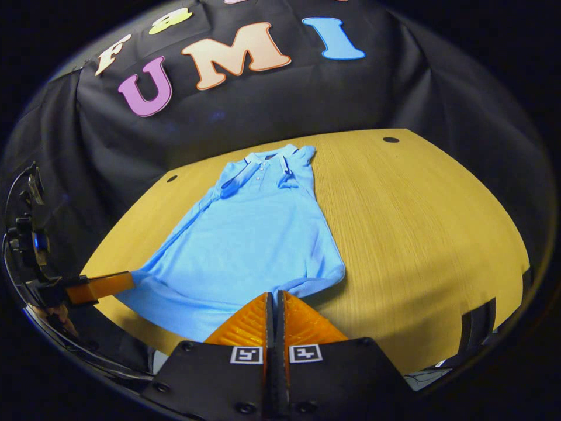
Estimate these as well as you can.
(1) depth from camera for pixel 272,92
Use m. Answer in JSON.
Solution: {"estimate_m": 0.530}
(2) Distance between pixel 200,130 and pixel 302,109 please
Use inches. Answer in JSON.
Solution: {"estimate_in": 15.7}
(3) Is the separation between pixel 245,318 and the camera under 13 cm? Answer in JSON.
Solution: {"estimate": true}
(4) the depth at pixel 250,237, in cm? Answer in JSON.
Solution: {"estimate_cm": 30.2}
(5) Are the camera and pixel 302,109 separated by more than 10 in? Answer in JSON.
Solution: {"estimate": true}
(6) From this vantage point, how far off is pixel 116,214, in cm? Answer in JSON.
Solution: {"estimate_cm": 73.3}
